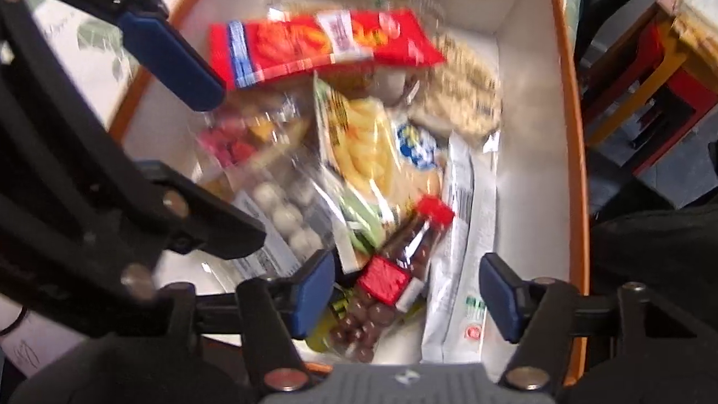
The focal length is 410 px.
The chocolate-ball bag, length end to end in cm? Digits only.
9.9
